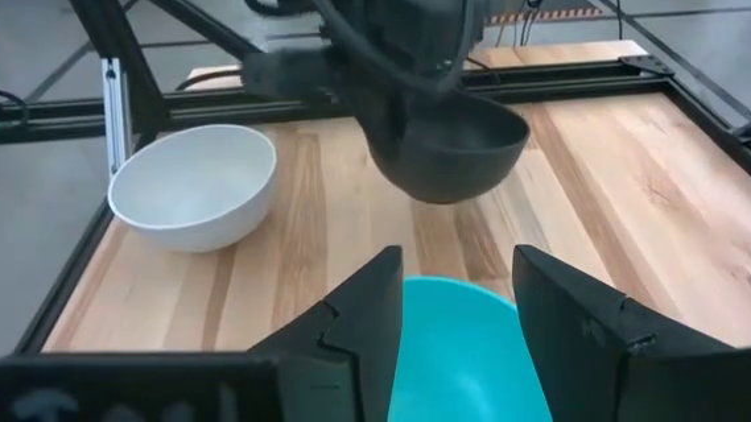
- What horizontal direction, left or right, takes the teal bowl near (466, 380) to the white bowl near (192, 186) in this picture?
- left
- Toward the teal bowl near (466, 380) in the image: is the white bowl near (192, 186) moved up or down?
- down
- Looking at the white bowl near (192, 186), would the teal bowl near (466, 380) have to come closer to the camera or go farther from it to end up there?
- farther
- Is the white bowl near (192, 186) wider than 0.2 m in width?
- no
